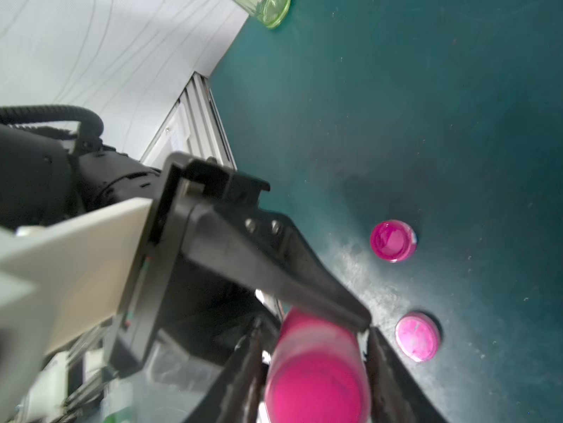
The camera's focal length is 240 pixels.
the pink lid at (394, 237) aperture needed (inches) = 1.5
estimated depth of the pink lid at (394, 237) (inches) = 8.2
